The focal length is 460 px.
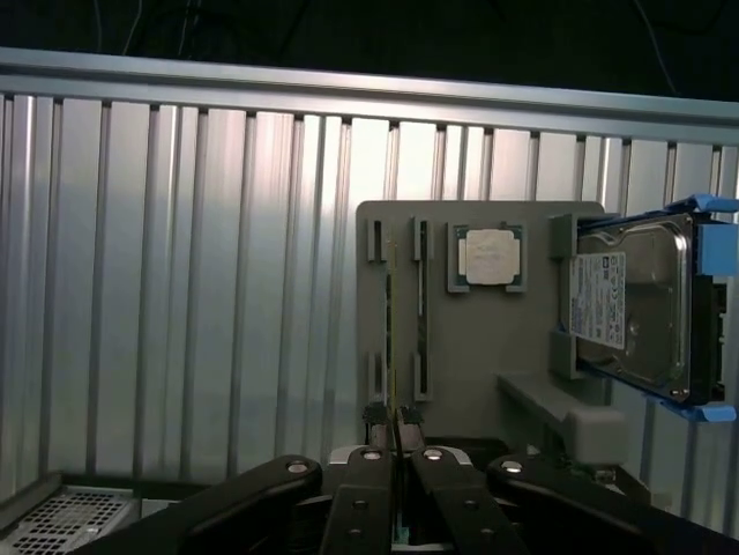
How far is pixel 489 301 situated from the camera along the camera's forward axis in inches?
14.80

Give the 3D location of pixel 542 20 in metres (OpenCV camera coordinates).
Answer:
(0.469, -0.709, 1.214)

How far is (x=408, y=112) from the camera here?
0.38 metres

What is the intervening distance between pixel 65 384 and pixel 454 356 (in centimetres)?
32.6

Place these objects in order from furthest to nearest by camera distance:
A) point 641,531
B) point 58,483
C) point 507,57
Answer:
1. point 507,57
2. point 58,483
3. point 641,531

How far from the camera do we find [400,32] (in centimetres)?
118.6

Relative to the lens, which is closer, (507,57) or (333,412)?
(333,412)

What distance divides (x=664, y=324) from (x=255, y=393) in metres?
0.30

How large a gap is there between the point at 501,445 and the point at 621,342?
0.12 meters

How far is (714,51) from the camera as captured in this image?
49.03 inches

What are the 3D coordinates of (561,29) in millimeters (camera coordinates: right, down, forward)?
(524, -687, 1218)

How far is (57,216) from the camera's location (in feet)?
1.24

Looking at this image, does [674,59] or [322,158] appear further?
[674,59]

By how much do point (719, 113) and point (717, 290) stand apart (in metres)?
0.25

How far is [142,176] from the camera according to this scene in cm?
37.8

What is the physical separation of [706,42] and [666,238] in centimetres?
141.7

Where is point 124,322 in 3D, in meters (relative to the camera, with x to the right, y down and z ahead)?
(-0.204, 0.032, 0.378)

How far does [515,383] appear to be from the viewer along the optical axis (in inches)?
13.80

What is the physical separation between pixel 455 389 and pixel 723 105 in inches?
13.21

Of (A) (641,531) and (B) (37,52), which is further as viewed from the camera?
(B) (37,52)

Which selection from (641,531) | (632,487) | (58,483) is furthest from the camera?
(58,483)

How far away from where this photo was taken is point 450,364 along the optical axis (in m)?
0.38

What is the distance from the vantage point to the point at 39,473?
37.6 centimetres
